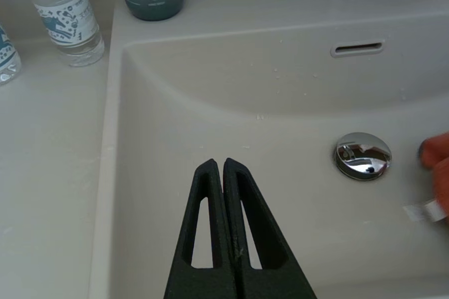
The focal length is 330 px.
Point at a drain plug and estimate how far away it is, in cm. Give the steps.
Position in the image: (362, 155)
Endpoints: (335, 147), (388, 165)
Apparent size = sqrt((388 - 335)^2 + (165 - 147)^2) = 56 px
Real size: about 6.7 cm
Depth = focal length * real size / apparent size = 330 * 6.7 / 56 = 39.5 cm
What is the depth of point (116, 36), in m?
0.395
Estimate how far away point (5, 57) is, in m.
0.426
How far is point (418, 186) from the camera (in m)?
0.390
